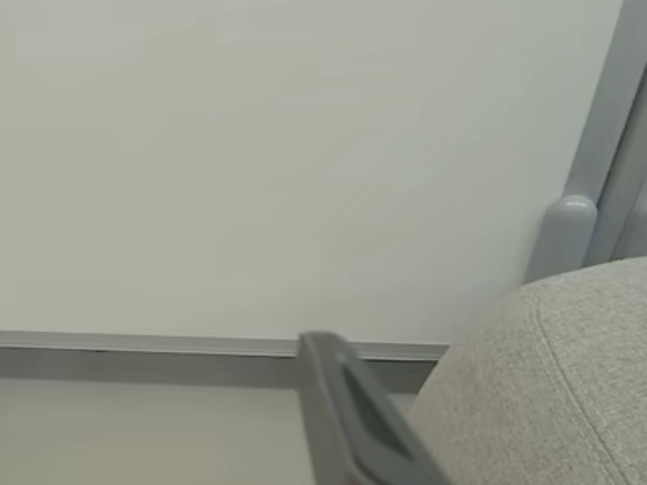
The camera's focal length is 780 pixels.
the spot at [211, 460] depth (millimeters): 691
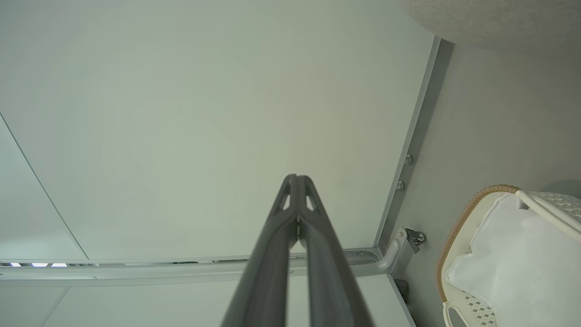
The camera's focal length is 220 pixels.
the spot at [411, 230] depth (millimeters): 715
